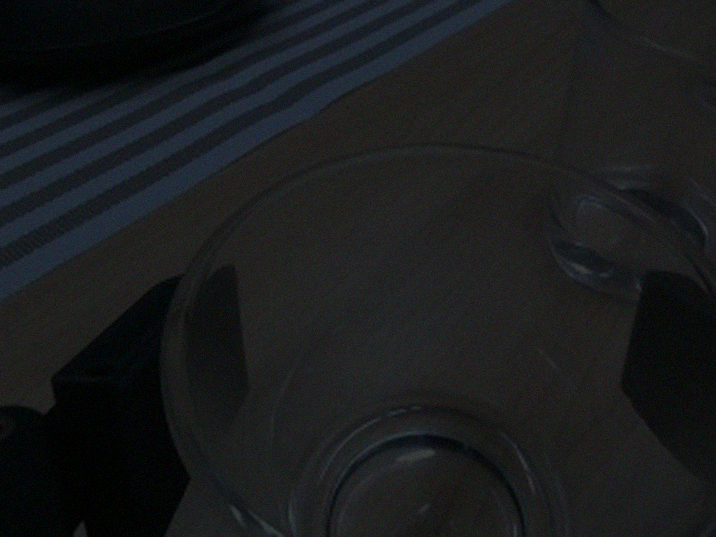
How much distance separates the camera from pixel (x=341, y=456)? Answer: about 13.1 centimeters
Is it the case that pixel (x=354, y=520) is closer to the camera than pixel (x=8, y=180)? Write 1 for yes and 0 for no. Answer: 1
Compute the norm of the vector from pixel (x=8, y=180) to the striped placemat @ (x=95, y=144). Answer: about 3.8 centimeters
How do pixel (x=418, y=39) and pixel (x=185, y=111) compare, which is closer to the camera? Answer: pixel (x=185, y=111)
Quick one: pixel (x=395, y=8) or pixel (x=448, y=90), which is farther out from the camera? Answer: pixel (x=395, y=8)
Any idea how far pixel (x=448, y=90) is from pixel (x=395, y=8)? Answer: about 10.3 centimeters
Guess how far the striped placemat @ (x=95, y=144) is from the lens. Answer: about 25.4 centimeters
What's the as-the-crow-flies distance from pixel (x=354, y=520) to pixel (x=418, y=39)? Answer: about 27.1 centimeters
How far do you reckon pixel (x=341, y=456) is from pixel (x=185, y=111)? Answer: about 20.0 centimeters
